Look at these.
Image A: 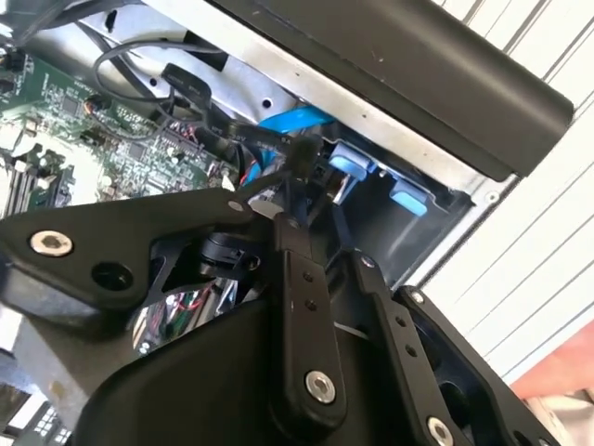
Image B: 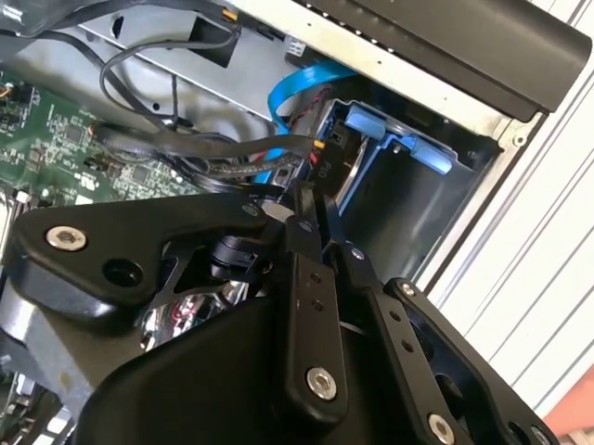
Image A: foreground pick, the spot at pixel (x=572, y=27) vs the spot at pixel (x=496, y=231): The spot at pixel (x=572, y=27).
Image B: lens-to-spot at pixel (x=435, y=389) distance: 7.5 cm.
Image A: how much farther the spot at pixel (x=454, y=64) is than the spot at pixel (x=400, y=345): 4.3 cm.
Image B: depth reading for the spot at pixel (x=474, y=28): 12.9 cm.
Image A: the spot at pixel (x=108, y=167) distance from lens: 31.3 cm.
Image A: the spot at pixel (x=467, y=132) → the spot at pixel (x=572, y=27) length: 20.5 cm.
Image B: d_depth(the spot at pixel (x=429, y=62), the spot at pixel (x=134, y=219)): 4.7 cm.
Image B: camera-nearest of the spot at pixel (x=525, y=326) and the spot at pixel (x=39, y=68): The spot at pixel (x=39, y=68).
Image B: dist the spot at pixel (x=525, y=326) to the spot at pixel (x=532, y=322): 0.8 cm.
